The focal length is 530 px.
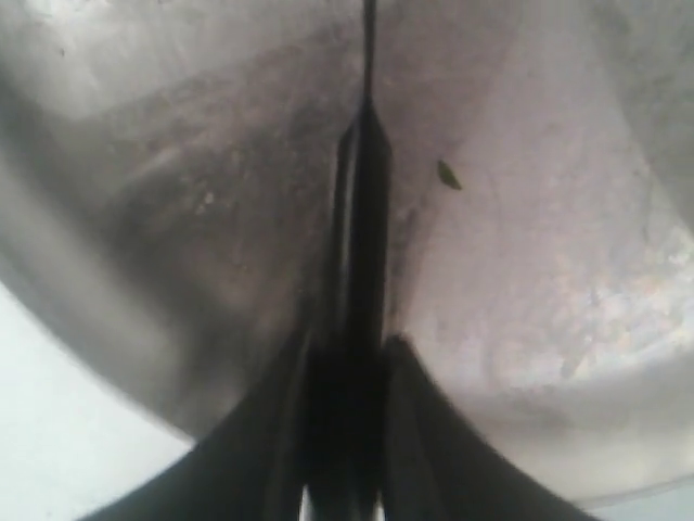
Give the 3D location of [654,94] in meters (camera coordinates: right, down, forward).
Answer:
(0.061, -0.028, 0.106)

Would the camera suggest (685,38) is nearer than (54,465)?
Yes

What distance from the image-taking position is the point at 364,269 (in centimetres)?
11.6

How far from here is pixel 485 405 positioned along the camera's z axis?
13.1 centimetres

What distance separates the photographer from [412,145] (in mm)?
110

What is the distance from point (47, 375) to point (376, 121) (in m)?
0.101

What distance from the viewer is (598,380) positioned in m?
0.128

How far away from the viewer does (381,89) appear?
106 millimetres

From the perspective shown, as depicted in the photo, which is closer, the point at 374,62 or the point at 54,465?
the point at 374,62

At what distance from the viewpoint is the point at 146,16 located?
0.335ft

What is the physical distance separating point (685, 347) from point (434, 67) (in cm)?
8.8

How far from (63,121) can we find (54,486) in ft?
0.326

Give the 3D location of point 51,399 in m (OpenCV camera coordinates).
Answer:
(-0.074, 0.040, 0.135)

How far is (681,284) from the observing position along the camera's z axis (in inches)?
4.74

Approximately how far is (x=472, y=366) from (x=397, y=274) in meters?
0.030

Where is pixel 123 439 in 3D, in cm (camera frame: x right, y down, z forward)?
(-5.7, 5.1, 13.7)

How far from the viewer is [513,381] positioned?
129 millimetres

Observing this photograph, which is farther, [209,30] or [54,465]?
[54,465]

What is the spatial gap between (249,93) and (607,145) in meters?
0.073

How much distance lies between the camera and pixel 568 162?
0.365 ft

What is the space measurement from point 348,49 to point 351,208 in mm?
32
